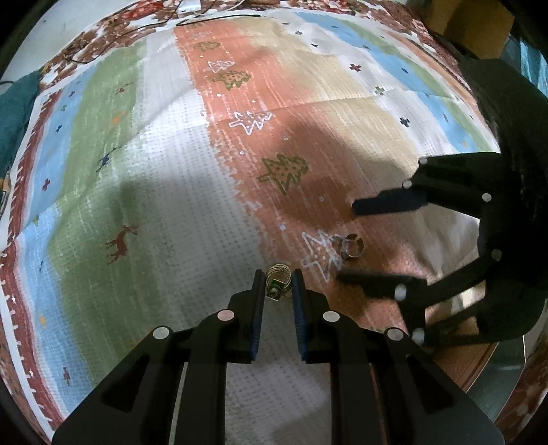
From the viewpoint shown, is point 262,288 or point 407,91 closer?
point 262,288

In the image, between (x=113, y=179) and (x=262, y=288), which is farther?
(x=113, y=179)

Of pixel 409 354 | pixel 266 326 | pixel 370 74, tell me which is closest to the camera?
pixel 409 354

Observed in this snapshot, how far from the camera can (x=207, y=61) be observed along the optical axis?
213mm

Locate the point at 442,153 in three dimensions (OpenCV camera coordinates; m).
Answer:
(0.217, -0.096, 0.202)

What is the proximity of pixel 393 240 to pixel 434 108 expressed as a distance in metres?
0.287

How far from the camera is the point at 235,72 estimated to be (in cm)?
19.3

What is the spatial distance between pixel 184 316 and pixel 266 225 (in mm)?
85

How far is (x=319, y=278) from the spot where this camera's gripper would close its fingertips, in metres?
0.029

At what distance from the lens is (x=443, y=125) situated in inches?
8.95

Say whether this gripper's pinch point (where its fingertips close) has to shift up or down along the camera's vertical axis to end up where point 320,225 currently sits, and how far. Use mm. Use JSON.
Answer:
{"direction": "up", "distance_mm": 35}

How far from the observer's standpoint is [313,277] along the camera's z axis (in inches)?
5.42

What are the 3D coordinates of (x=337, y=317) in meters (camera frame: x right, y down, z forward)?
(0.024, 0.037, 0.077)

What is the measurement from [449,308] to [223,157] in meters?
0.249

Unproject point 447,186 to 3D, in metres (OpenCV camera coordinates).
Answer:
(0.112, -0.026, 0.104)

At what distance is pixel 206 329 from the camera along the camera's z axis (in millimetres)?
69

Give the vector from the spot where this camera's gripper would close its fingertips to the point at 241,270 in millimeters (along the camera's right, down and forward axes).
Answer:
(-23, -5, 4)

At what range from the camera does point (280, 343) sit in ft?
0.393

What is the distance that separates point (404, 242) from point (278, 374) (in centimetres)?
14.2

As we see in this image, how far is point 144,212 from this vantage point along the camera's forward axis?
13.9cm

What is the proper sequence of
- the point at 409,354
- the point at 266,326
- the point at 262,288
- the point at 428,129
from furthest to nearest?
1. the point at 428,129
2. the point at 266,326
3. the point at 262,288
4. the point at 409,354

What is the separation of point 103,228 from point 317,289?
0.174m

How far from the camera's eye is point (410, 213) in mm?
166

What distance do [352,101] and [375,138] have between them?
0.201 ft

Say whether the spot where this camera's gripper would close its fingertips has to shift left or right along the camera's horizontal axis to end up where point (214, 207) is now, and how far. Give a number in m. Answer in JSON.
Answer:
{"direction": "left", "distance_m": 0.045}

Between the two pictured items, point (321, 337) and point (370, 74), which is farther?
point (370, 74)

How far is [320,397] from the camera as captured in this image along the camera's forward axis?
107 millimetres
